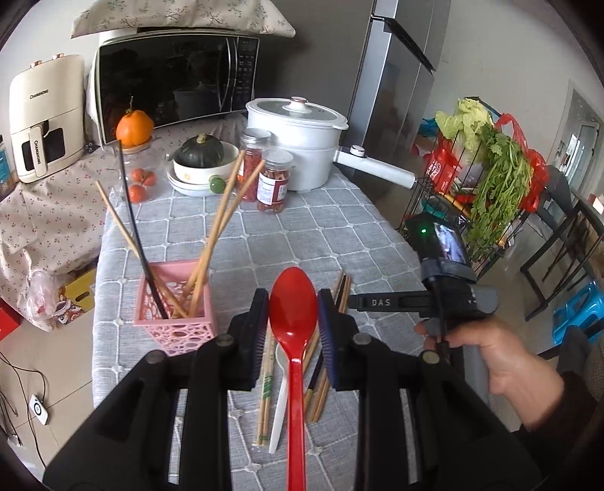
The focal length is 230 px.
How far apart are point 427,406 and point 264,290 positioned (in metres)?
0.09

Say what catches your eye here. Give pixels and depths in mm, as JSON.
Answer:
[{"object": "white pot", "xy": [298, 139], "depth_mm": 428}, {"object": "pink perforated basket", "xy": [177, 306], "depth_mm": 221}, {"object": "white spoon", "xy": [279, 407], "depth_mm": 209}, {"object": "microwave", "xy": [174, 79], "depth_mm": 409}, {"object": "red spoon", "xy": [293, 312], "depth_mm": 111}, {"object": "green squash", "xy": [202, 158], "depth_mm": 425}]

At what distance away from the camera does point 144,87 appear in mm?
364

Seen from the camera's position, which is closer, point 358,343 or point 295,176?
point 358,343

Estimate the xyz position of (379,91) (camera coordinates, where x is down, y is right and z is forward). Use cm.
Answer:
(-41.7, 25.1, 53.5)

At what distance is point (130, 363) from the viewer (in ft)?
0.67

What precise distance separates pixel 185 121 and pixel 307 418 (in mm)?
672

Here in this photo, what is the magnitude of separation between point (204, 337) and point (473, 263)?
580 millimetres

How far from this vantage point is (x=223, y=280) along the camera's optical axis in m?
0.33

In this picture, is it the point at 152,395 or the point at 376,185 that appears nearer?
the point at 152,395

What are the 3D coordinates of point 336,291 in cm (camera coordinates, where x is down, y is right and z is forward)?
(8.3, 6.9, 34.7)

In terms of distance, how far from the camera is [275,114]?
405mm

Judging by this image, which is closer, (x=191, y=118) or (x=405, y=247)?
(x=405, y=247)

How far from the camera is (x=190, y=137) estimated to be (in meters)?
0.58

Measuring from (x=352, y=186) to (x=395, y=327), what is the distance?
0.40 metres

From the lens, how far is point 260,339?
0.290 feet

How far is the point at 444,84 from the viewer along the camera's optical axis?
68.75 inches

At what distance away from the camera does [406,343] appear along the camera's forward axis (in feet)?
0.95
